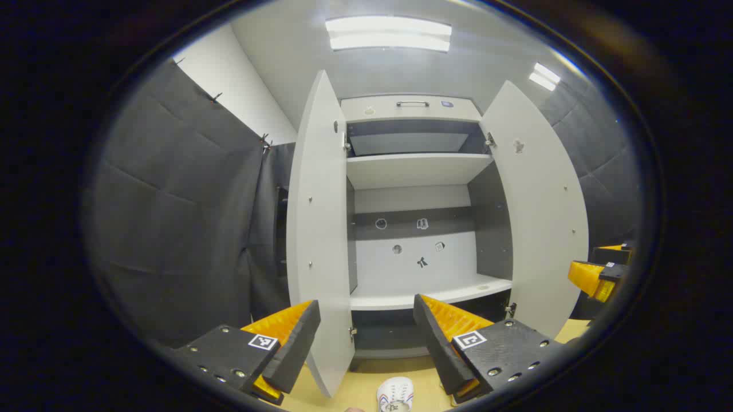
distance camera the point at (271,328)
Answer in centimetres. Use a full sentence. The point at (271,328) lies at roughly 8.3 cm from the camera.
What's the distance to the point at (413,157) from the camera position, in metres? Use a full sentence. The point at (413,157) appears at a camera distance of 0.474 m.
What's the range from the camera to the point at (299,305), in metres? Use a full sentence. The camera is separated from the point at (299,305) by 0.123 m.
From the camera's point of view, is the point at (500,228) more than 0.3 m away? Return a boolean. True
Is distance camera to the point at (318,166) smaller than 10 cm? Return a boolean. False
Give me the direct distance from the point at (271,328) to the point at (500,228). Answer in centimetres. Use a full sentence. From the point at (271,328) to the point at (500,228) it is 59.1 cm.
